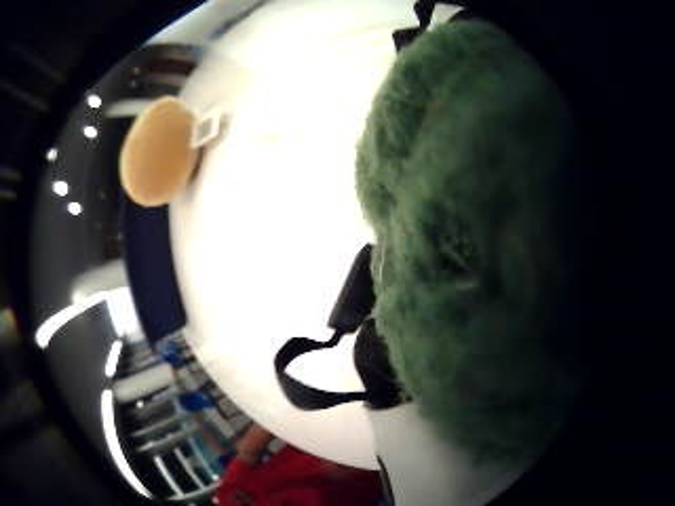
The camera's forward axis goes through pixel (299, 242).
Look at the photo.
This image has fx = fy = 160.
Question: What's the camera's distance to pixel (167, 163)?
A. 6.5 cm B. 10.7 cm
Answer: B. 10.7 cm

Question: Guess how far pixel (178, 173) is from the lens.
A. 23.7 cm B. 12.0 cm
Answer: B. 12.0 cm

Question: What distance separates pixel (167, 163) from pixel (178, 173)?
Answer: 1.5 cm

